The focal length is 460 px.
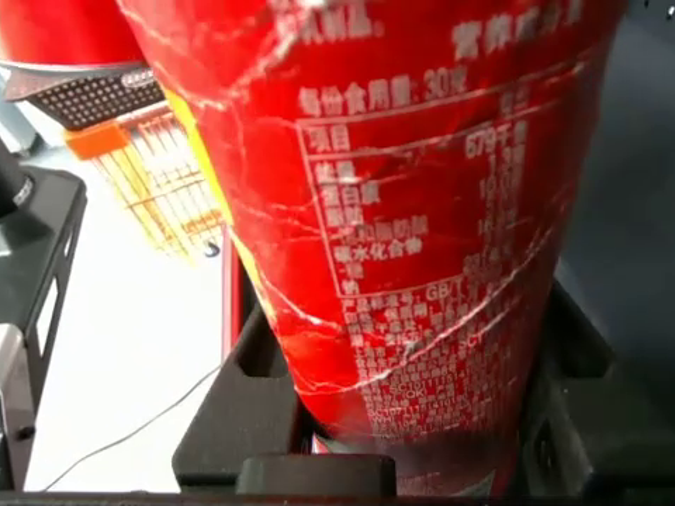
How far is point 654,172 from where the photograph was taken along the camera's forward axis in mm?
224

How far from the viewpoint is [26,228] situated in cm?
45.0

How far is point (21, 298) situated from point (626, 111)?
0.474 meters

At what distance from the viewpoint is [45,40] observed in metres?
0.141

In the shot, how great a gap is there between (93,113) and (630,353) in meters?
0.709

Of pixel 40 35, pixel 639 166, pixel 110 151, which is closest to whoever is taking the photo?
pixel 40 35

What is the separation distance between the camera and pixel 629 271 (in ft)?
0.627

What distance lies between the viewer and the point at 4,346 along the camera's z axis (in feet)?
1.203

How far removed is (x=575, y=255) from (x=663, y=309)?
1.65 inches

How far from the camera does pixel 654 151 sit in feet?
0.766

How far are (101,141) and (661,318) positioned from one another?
2.398 feet

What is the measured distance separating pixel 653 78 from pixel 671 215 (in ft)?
0.401

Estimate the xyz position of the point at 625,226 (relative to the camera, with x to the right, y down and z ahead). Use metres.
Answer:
(0.137, -0.012, 0.207)

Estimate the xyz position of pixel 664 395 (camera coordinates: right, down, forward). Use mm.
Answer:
(118, 52, 155)

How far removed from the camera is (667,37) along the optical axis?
0.272 metres

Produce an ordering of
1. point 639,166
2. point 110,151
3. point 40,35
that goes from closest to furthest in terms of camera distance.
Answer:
point 40,35 < point 639,166 < point 110,151

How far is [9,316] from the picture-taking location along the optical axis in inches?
15.42

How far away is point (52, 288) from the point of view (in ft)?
1.423

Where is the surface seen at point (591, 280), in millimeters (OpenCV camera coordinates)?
(112, 12, 193)

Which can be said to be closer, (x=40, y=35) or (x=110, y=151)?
(x=40, y=35)

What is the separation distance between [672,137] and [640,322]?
0.128 metres
